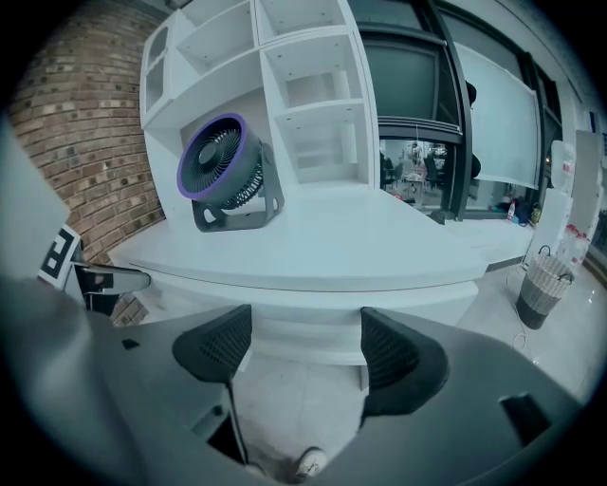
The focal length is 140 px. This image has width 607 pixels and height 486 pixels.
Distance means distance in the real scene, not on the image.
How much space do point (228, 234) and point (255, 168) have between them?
11.0cm

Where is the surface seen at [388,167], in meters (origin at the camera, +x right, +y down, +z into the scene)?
(0.659, -0.554, 0.977)

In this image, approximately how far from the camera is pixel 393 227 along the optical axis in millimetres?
158

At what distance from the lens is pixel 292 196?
0.413 metres

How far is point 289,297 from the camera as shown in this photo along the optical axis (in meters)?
0.108

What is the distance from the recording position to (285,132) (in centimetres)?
43.6

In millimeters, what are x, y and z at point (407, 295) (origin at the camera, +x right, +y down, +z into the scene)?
(77, 43, 90)

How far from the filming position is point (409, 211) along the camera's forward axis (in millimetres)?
201

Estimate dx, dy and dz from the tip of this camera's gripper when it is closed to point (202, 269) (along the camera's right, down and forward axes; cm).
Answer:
(-10.0, -2.0, 2.4)

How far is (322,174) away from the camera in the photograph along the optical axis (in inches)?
23.46

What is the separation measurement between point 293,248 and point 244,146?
0.143 metres

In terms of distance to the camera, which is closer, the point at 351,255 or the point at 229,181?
the point at 351,255

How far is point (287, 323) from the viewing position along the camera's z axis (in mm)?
104

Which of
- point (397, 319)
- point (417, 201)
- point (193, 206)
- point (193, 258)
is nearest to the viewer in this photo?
point (397, 319)

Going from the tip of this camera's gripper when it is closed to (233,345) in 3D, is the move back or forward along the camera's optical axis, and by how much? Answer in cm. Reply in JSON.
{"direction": "back", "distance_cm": 4.1}

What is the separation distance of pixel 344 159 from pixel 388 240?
0.591 metres

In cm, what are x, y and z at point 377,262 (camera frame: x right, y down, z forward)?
(5.8, 2.0, 10.8)

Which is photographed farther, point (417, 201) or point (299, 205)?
point (417, 201)

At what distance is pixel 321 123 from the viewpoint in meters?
0.454

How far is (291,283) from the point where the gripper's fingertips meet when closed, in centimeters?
1.8

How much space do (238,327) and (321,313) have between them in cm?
6.4

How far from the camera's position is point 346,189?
0.393 m

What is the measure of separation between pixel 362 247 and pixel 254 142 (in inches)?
7.69

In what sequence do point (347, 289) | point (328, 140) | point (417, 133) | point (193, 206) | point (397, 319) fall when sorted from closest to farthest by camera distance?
point (397, 319)
point (347, 289)
point (193, 206)
point (328, 140)
point (417, 133)

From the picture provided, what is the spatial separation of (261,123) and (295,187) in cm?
41.2

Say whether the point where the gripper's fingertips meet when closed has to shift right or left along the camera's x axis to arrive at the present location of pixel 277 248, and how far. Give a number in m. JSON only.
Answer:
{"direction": "left", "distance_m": 0.022}

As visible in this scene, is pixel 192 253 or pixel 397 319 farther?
pixel 192 253
